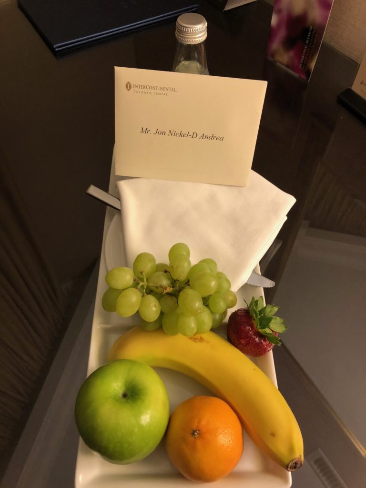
**Question:** the white folded napkin vs the green apple, which is further away
**Answer:** the white folded napkin

**Question:** how far between the bunch of green grapes near x=171, y=292 and the silver knife near x=117, y=206
**Answer:** roughly 13.6 centimeters

**Question:** What distance is the banana from the camera at?
**Answer:** roughly 49.0 centimeters

**Question:** Distance of the green apple near x=122, y=411 relative to the banana near x=223, y=384?
**Answer:** roughly 9.1 centimeters

**Question:** Going by depth from the camera, is the silver knife near x=117, y=206 the nearer one relative to the bunch of green grapes?
**Answer:** no

**Question:** Camera-to-white envelope range?
**Answer:** roughly 57.1 centimeters

**Question:** Looking at this photo, would you say pixel x=230, y=223 is nearer to the camera than pixel x=80, y=189?
**Answer:** yes

